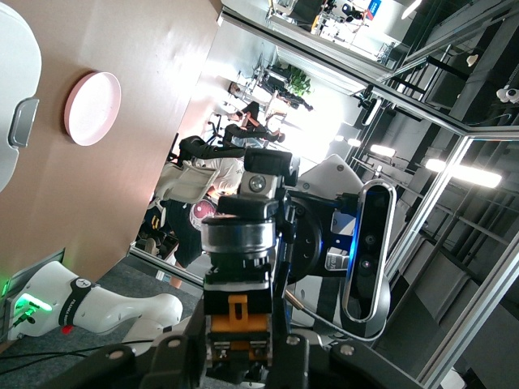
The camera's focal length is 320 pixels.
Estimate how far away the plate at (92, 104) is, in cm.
77.5
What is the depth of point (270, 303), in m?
0.135
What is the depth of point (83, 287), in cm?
85.9
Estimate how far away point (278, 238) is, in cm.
19.1
